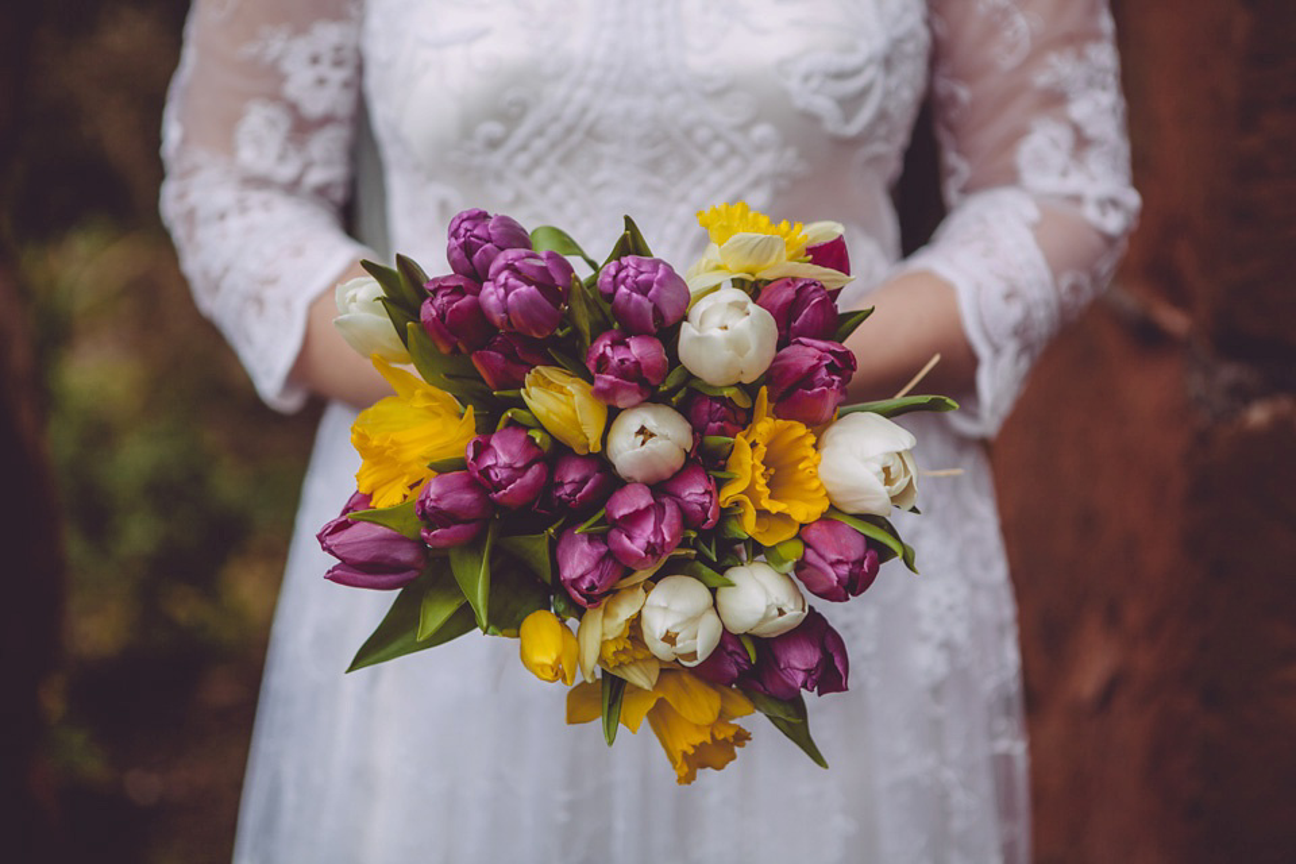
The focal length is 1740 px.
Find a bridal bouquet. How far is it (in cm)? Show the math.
Position in the image: (627, 469)
Edge pixels: (340, 328), (913, 566)
Span in pixels = sqrt((913 - 340)**2 + (566 - 328)**2) = 620 px
Actual span ~ 29.8 cm
Depth = focal length * actual span / span in pixels = 1740 * 29.8 / 620 = 83.6 cm
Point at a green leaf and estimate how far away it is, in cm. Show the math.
Position in the image: (408, 628)
Edge pixels: (347, 667), (466, 606)
Span in pixels = sqrt((466 - 347)**2 + (667 - 606)**2) = 134 px
Actual span ~ 6.6 cm
Depth = focal length * actual span / span in pixels = 1740 * 6.6 / 134 = 85.7 cm
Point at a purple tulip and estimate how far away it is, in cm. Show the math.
Position in the image: (369, 551)
Edge pixels: (321, 528), (416, 575)
Span in pixels = sqrt((416 - 321)**2 + (575 - 528)**2) = 106 px
Actual span ~ 5.1 cm
Depth = focal length * actual span / span in pixels = 1740 * 5.1 / 106 = 83.7 cm
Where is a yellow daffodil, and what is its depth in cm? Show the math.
Position in the image: (677, 718)
Edge pixels: (567, 693), (751, 736)
Span in pixels = sqrt((751 - 567)**2 + (736 - 693)**2) = 189 px
Actual span ~ 9.4 cm
Depth = focal length * actual span / span in pixels = 1740 * 9.4 / 189 = 86.5 cm
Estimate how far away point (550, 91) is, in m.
1.110
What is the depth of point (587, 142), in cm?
112.9
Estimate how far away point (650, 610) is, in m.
0.819
